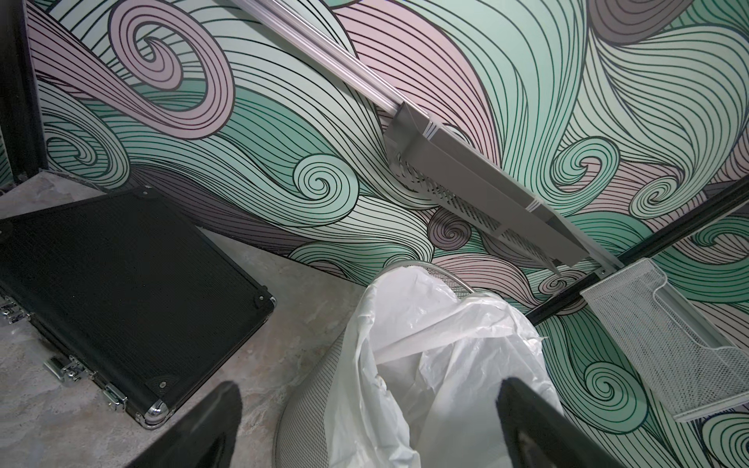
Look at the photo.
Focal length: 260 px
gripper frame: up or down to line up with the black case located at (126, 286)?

down

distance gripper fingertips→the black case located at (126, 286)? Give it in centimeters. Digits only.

40.3

